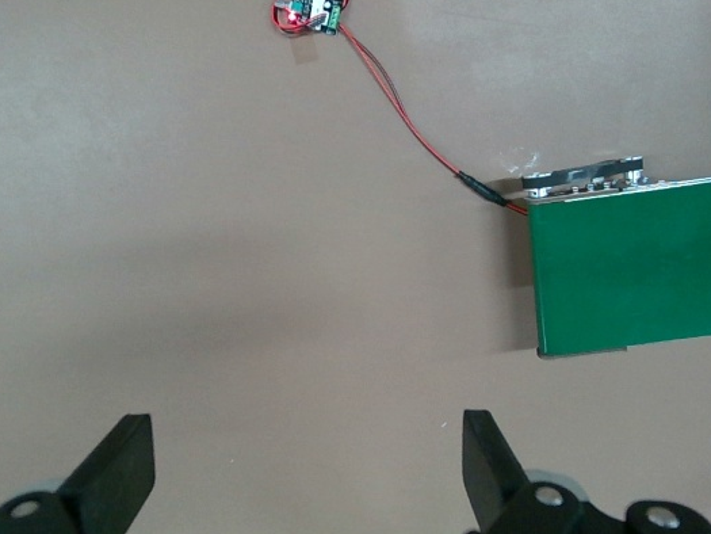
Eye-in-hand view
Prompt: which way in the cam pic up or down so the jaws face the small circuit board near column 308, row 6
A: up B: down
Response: A

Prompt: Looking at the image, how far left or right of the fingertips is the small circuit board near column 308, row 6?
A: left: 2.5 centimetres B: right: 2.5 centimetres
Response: A

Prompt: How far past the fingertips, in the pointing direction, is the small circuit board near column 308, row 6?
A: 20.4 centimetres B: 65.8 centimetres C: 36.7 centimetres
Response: C

